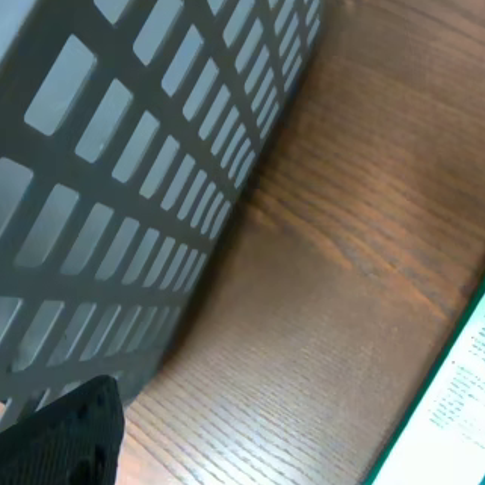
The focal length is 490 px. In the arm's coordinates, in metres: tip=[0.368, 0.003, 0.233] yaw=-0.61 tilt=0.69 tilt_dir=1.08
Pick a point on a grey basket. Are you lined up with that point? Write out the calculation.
Grey basket: pixel (112, 67)
Going straight down, the gripper lands at: (344, 364)
Error right in the image ≈ -0.066 m
Error up in the image ≈ 0.095 m
Image right, in the arm's axes = (cos(yaw), sin(yaw)) = (cos(-0.61), sin(-0.61)) = (0.820, -0.573)
Image up, in the arm's axes = (-sin(yaw), cos(yaw)) = (0.573, 0.820)
Move = error right × image right + error up × image up = -0.066 × (0.820, -0.573) + 0.095 × (0.573, 0.820) = (0.000, 0.116) m
Goal = tip + move = (0.368, 0.003) + (0.000, 0.116) = (0.368, 0.119) m
Distance to move = √(0.000² + 0.116²) = 0.116 m
Lined up (within 0.02 m)? 0.116 ≥ 0.02, so no
